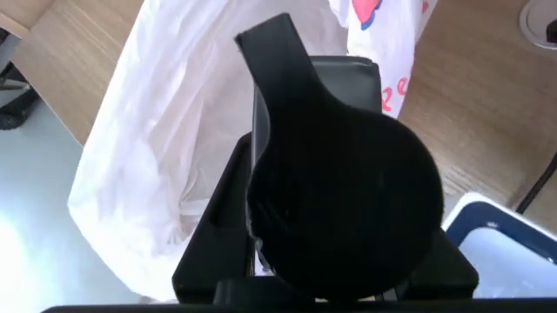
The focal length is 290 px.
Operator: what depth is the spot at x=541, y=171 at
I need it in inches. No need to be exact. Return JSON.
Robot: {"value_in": 9}
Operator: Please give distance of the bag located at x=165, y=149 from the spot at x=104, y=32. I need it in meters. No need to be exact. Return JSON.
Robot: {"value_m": 0.26}
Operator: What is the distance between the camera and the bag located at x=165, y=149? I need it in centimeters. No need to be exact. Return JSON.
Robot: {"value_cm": 27}
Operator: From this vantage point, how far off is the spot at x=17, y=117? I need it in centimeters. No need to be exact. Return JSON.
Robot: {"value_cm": 152}
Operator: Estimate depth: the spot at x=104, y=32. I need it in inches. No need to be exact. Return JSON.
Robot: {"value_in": 16}
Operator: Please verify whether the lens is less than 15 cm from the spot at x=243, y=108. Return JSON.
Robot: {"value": false}
